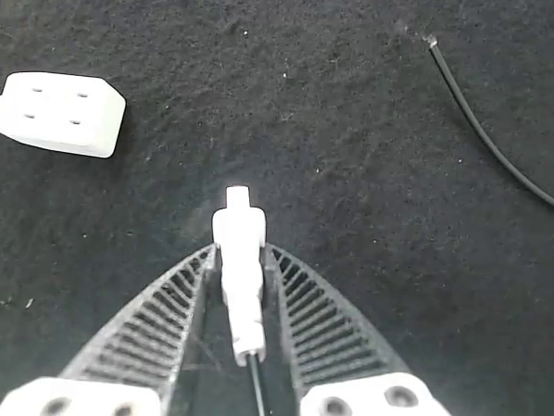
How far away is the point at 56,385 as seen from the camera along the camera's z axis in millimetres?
76

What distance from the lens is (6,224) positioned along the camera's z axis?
0.615 ft

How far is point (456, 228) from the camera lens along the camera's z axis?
16.9cm

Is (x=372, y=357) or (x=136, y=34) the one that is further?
(x=136, y=34)

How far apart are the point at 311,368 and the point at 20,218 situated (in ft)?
0.53

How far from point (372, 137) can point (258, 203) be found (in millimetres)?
56

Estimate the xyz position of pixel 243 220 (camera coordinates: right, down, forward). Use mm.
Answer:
(-10, 4, 127)

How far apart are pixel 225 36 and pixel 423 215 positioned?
11.9cm

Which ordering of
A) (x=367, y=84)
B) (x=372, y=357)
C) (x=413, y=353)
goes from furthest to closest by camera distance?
(x=367, y=84) → (x=413, y=353) → (x=372, y=357)

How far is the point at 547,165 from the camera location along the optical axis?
171mm

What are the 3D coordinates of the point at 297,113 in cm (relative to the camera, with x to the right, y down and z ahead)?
(0.9, -4.1, 18.4)

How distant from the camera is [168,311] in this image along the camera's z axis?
99 mm

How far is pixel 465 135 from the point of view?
0.18 meters

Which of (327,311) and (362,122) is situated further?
(362,122)

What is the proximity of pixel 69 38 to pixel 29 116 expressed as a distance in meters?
0.05

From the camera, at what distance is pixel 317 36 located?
0.19 meters

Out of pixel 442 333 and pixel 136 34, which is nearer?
pixel 442 333

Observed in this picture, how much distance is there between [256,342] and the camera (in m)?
0.11

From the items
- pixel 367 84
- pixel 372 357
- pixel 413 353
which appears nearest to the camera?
pixel 372 357

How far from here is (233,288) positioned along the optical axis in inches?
4.69

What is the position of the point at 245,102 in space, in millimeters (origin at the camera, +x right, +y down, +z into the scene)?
(-14, -47, 187)

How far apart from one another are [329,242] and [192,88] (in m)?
0.09

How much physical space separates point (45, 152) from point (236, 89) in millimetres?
93
